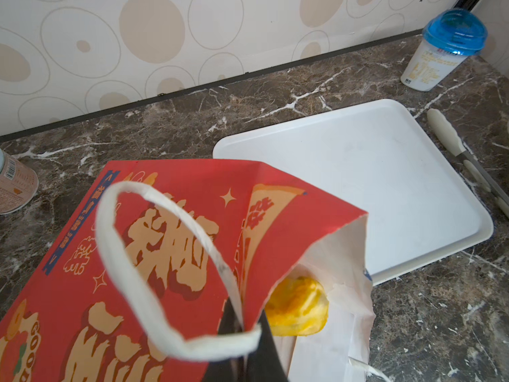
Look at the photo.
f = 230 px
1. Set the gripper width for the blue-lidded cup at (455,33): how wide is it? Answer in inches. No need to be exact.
4 inches
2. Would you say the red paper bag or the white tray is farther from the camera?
the white tray
